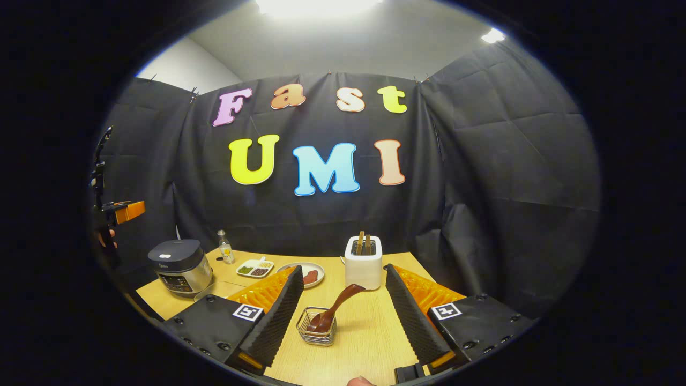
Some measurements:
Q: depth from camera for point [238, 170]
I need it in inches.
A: Somewhere near 35.2 in.
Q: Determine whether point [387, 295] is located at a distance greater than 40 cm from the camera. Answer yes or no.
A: yes
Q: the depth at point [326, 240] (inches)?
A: That's 38.6 in.
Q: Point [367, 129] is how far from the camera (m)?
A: 0.988 m.
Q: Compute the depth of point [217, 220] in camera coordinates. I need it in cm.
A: Its depth is about 88.9 cm.
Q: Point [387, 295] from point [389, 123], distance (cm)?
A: 107.5 cm or so.
